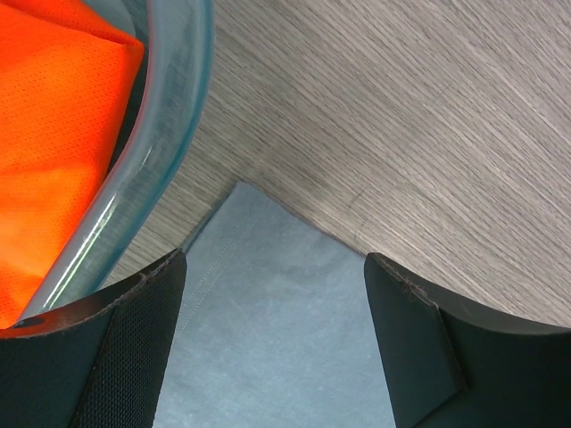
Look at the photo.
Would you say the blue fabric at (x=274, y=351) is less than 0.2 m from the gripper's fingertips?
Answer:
Yes
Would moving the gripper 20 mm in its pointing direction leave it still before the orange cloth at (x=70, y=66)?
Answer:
Yes
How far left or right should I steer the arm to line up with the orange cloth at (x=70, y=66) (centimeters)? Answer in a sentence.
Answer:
The side offset from the fingertips to the orange cloth at (x=70, y=66) works out to 7.1 cm to the left.
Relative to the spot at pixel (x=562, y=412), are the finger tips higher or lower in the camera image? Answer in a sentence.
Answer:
The finger tips are higher in the camera image.
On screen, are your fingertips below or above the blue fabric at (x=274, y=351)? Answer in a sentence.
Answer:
The fingertips appear above the blue fabric at (x=274, y=351) in the image.
